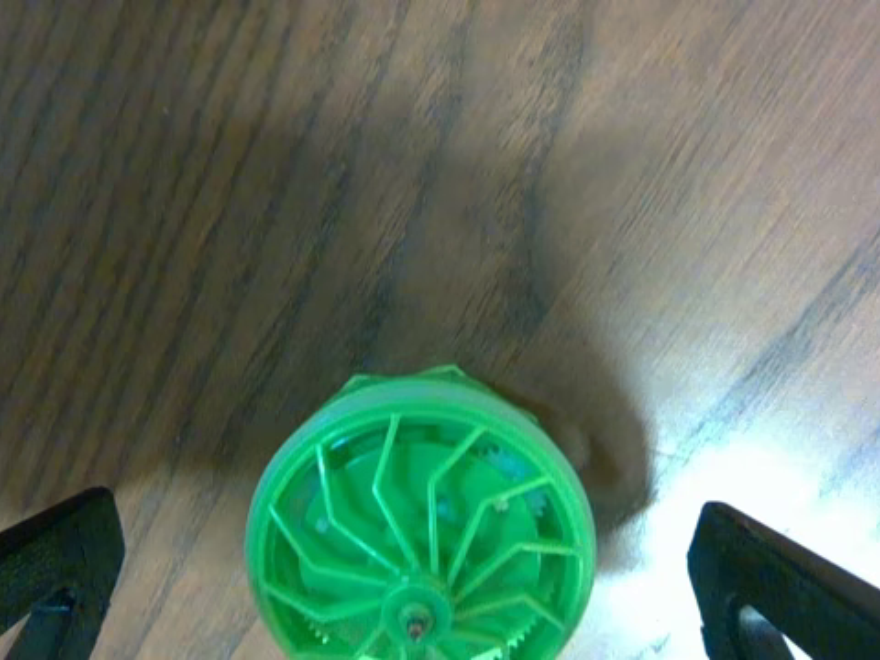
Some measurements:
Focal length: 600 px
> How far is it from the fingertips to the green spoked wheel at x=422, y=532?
Estimated at 15 millimetres.
